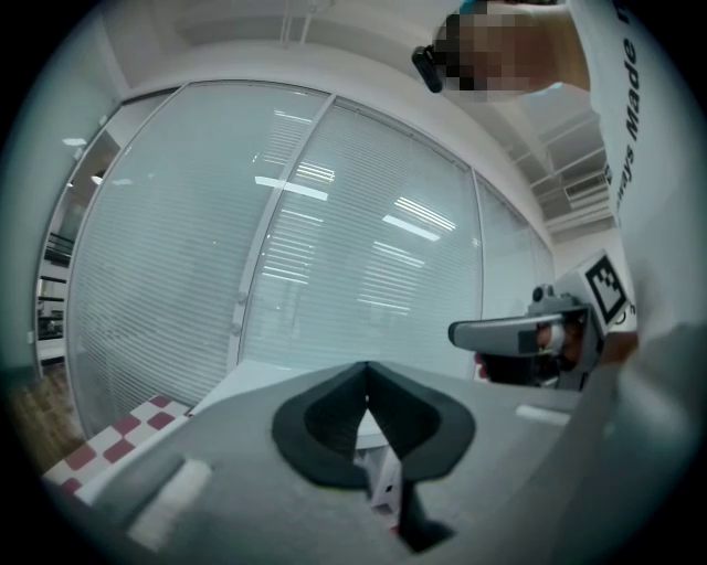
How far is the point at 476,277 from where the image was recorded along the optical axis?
823 millimetres

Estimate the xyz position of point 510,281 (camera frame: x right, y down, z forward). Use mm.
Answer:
(1131, 1, 974)

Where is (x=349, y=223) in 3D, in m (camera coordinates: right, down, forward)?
(-0.030, -0.225, 0.618)

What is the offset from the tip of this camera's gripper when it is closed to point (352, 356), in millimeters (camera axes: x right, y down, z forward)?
(-24, 212, 445)

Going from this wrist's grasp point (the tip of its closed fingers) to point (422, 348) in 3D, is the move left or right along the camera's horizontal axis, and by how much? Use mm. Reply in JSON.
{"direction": "right", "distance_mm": 266}

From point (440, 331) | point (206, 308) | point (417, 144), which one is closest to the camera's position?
point (206, 308)

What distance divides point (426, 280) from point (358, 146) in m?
0.729

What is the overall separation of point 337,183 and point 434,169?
0.652m

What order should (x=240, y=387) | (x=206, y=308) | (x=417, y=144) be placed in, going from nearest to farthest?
1. (x=240, y=387)
2. (x=206, y=308)
3. (x=417, y=144)

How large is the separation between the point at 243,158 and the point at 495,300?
149.7 cm

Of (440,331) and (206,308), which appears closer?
(206,308)

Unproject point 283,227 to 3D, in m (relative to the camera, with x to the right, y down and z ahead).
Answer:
(-0.256, -0.187, 0.533)

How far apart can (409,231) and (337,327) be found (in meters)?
0.507

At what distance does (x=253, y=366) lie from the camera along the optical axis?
0.360m

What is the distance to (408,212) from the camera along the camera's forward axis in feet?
2.359

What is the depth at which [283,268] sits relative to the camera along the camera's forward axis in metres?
0.520

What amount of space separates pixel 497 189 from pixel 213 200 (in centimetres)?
194.6

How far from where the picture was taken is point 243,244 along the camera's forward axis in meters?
0.473

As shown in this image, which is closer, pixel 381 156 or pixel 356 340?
pixel 356 340

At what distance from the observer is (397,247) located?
672 mm

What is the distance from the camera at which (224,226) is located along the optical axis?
457 mm

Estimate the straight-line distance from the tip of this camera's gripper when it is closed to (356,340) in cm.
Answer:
48.4

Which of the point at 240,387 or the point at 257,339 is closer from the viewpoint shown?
the point at 240,387

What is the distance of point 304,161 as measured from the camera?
0.582 metres

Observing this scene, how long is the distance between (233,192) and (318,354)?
64.9cm

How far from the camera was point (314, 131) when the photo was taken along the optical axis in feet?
2.015

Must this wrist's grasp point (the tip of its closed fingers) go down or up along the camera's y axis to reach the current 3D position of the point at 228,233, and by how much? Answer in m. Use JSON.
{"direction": "up", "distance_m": 0.214}
